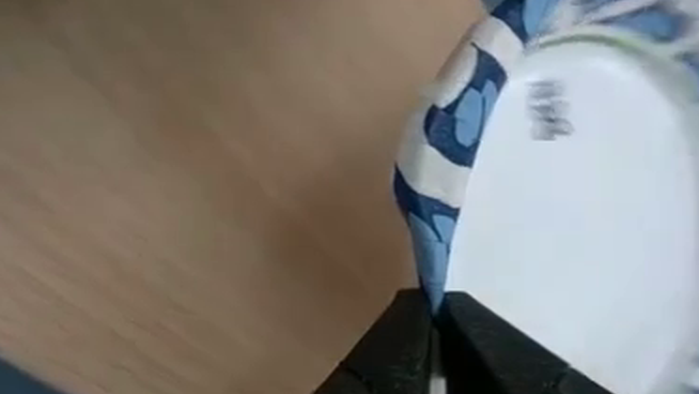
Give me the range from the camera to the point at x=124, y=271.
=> 0.138 meters
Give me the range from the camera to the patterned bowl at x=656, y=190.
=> 0.157 meters
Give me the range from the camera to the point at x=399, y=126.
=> 0.202 meters
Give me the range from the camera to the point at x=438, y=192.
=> 0.097 meters
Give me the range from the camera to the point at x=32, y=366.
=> 0.125 meters
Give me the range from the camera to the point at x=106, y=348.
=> 0.134 meters
